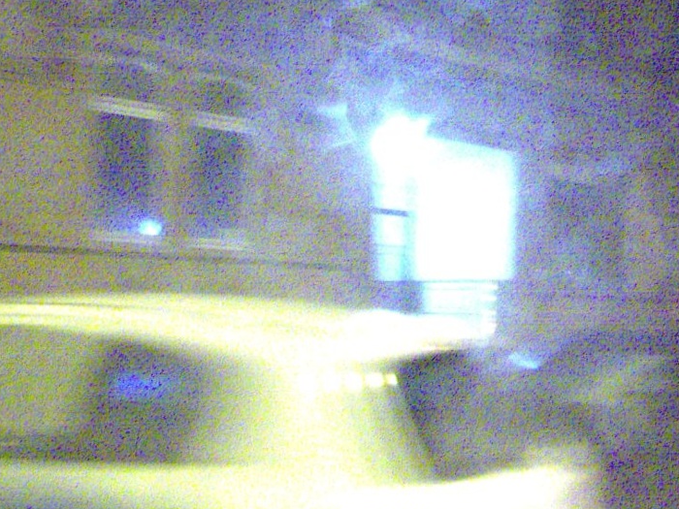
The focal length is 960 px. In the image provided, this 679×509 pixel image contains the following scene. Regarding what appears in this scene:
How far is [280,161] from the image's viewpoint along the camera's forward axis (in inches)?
499

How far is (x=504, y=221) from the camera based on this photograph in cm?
1559

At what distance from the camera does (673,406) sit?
4.19 metres

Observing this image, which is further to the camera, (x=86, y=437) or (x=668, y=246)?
(x=668, y=246)

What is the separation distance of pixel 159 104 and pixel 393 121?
3383 mm

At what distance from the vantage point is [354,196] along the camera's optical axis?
43.9ft

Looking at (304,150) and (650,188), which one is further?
(650,188)

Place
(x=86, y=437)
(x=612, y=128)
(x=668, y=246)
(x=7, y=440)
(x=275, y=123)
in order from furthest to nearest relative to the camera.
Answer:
(x=668, y=246) > (x=612, y=128) > (x=275, y=123) > (x=86, y=437) > (x=7, y=440)

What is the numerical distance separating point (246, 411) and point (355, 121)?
1104cm

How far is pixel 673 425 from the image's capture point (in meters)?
4.16

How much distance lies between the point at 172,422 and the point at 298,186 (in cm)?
980

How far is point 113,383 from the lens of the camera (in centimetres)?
315

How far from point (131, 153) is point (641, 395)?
14.4 m

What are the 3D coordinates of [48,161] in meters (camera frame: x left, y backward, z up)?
(3.10, -11.23, 0.95)

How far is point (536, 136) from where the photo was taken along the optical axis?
15082 mm

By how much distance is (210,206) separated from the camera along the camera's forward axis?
55.8 ft

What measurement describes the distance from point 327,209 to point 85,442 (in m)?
10.0

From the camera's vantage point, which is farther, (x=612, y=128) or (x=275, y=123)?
(x=612, y=128)

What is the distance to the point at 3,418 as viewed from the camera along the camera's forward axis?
2.95 metres

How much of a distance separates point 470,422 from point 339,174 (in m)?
9.92

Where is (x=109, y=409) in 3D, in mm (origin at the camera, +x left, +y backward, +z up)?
(704, -3124, -469)

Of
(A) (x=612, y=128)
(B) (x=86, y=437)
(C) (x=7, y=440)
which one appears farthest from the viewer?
(A) (x=612, y=128)

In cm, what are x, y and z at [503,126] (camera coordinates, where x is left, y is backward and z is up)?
(-254, -1472, 189)
